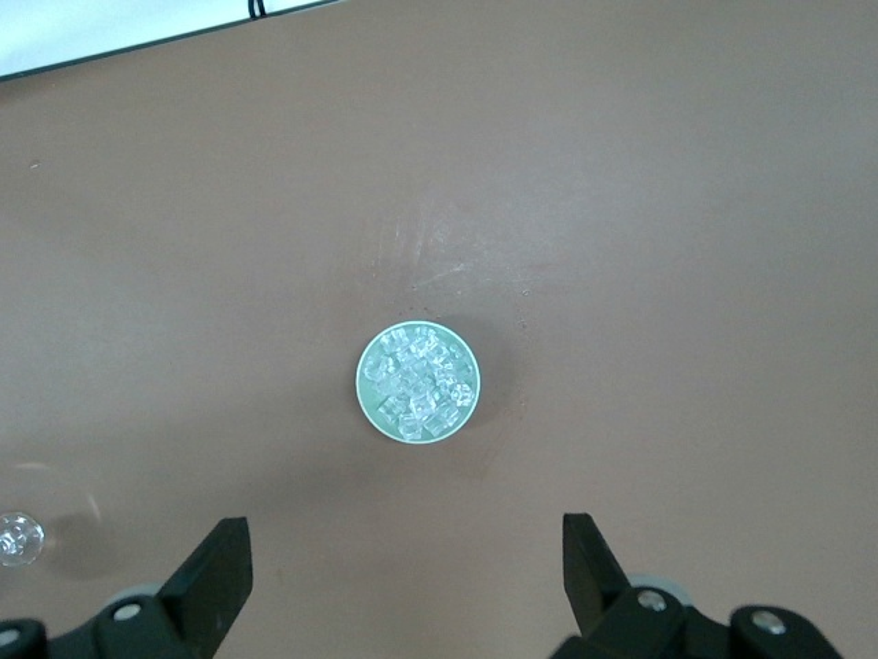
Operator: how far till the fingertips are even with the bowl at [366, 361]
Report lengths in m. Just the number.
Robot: 0.414
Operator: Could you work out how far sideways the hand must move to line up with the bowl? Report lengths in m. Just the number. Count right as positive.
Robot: -0.067
